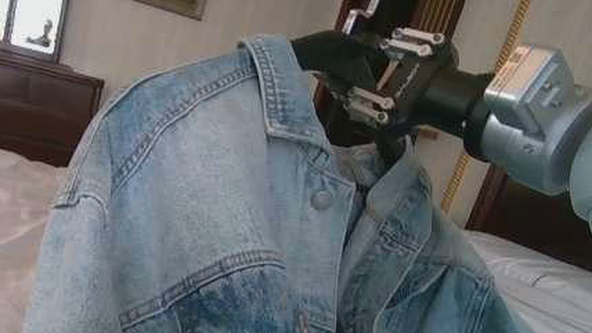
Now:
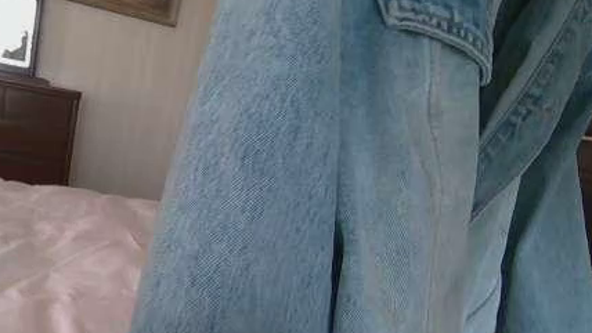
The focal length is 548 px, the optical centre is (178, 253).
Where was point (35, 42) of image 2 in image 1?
[60, 28]
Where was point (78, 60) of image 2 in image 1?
[102, 48]
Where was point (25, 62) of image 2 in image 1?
[49, 48]
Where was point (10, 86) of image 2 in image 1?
[33, 70]
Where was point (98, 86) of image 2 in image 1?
[121, 75]
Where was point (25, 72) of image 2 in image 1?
[49, 58]
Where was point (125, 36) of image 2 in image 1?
[150, 27]
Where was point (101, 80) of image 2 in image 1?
[124, 70]
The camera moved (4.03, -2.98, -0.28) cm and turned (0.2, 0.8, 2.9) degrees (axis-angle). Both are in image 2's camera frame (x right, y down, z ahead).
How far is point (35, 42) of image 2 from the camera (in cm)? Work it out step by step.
In image 1: (60, 28)
Lens distortion: small
Without the rotation = (60, 28) rotated by (-0.2, -0.8, -2.9) degrees = (41, 36)
Parallax in x = 41 − 35 = 6 px, too small to triangulate
Depth ≈ 330.5 cm
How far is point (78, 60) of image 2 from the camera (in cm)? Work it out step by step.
In image 1: (102, 48)
Lens distortion: small
Without the rotation = (102, 48) rotated by (-0.2, -0.8, -2.9) degrees = (84, 54)
Parallax in x = 84 − 78 = 6 px, too small to triangulate
Depth ≈ 342.6 cm
